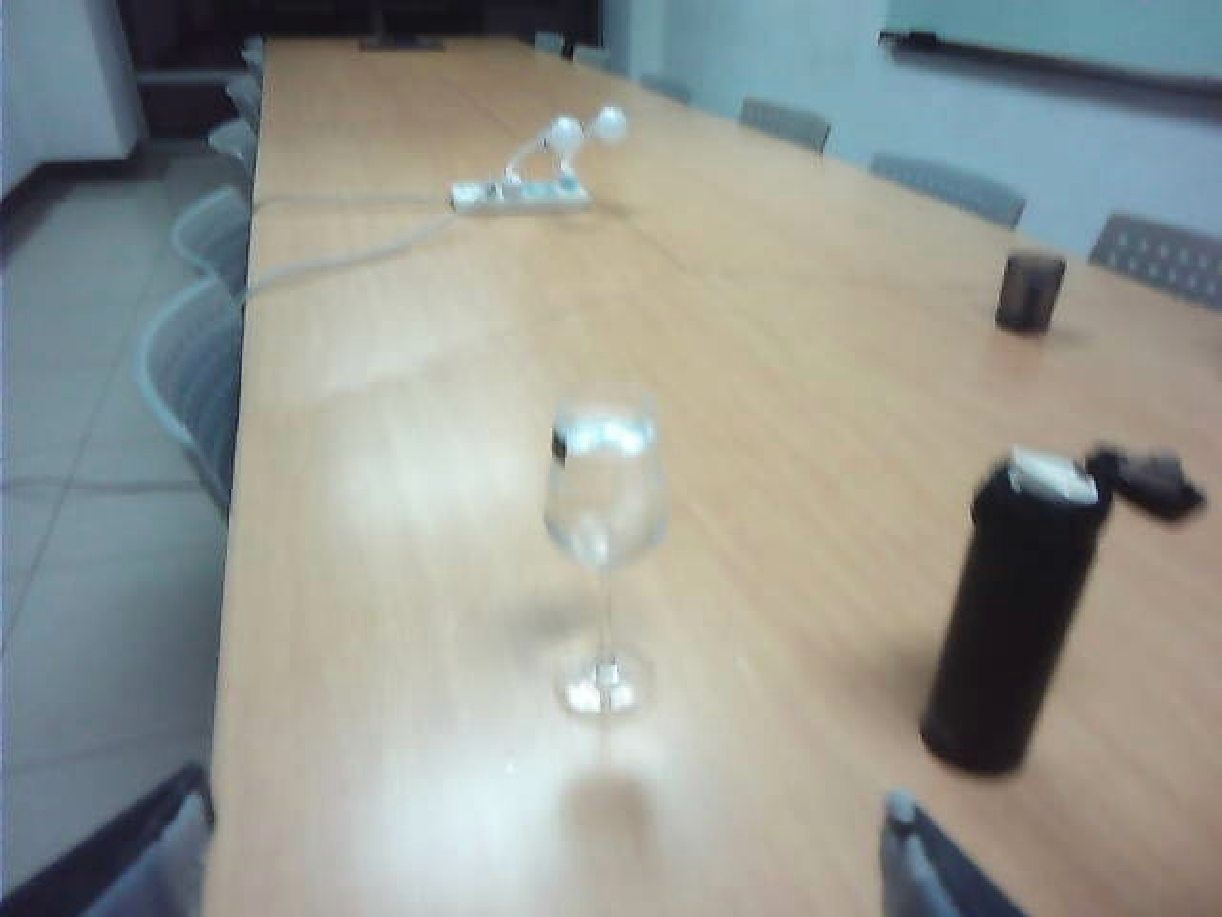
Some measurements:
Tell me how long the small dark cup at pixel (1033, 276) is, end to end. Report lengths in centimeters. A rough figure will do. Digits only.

10

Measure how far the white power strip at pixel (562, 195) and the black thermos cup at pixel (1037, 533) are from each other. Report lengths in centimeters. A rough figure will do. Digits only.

146

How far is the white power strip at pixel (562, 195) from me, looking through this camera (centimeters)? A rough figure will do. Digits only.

174

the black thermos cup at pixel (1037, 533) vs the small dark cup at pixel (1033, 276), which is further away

small dark cup

